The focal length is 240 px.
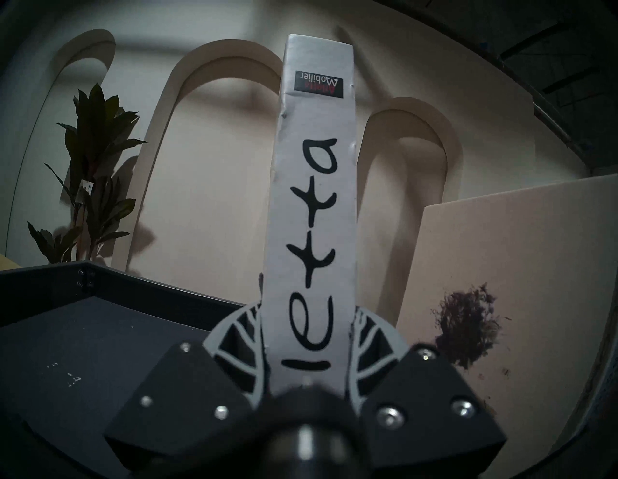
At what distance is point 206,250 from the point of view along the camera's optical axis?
151.2cm

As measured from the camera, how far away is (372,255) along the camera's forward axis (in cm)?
167.7

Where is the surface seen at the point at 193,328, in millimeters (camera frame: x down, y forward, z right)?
(136, 350, -175)

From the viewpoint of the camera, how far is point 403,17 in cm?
151.3

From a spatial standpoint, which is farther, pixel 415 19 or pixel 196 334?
pixel 415 19

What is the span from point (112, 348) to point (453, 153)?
2.126 m

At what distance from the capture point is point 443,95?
155.4cm

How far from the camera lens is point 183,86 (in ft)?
4.849

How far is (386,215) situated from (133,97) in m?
1.857

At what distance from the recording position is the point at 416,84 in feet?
4.991

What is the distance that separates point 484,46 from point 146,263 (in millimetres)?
3256

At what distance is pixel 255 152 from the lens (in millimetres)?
1553

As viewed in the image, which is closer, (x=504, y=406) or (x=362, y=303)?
(x=504, y=406)

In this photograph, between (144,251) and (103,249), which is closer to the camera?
(103,249)

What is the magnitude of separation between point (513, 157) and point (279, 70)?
195.2cm

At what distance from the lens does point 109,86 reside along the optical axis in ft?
3.984

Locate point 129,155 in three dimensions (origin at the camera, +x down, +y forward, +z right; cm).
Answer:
(-50.6, 125.5, -104.9)
